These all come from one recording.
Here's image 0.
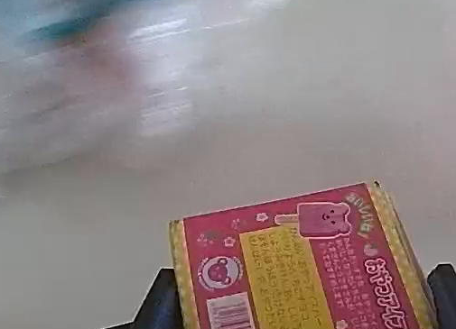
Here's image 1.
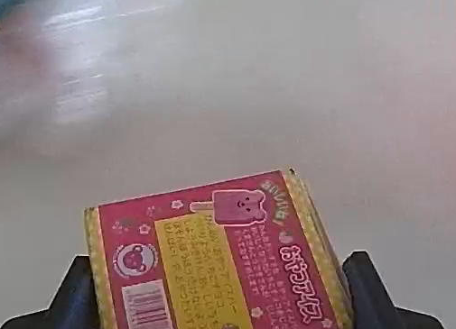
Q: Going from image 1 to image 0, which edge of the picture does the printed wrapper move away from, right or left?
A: left
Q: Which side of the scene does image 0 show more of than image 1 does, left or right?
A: left
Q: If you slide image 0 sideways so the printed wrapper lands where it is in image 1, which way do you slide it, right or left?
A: left
